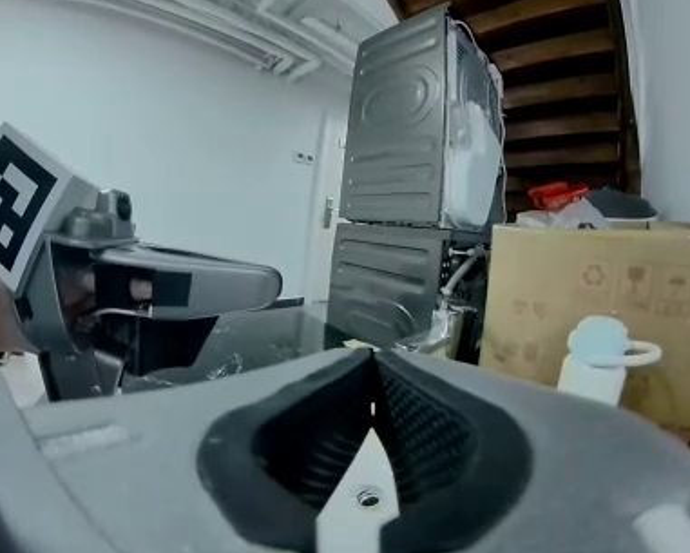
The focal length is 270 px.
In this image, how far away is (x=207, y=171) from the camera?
6.774ft

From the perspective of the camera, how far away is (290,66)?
6.532 ft

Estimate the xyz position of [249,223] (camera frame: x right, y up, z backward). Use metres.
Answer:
(-0.881, 0.455, -2.417)

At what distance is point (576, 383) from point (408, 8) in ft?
6.601

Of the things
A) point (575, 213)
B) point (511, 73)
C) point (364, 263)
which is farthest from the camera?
point (511, 73)

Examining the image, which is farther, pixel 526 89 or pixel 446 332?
pixel 526 89

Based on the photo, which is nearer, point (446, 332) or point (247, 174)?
point (446, 332)

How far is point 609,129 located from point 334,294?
1.972 metres

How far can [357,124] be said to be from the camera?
99.1cm

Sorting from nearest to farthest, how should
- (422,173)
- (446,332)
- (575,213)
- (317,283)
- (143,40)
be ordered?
(446,332) < (575,213) < (422,173) < (143,40) < (317,283)

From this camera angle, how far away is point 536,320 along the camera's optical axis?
38.3cm

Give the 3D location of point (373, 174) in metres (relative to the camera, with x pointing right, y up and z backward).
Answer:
(0.104, 0.368, -0.946)

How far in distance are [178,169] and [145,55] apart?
0.972 metres

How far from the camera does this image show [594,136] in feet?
4.172

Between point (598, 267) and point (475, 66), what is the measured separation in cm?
94.5

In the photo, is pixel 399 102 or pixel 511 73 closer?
pixel 399 102

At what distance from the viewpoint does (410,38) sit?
762 mm

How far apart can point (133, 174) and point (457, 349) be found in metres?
2.362

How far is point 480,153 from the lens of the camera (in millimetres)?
784

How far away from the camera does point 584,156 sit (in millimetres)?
1419

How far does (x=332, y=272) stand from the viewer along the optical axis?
3.769 feet

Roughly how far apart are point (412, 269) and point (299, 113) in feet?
7.580

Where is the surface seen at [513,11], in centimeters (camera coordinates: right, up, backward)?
(93.3, 142.3, -89.5)
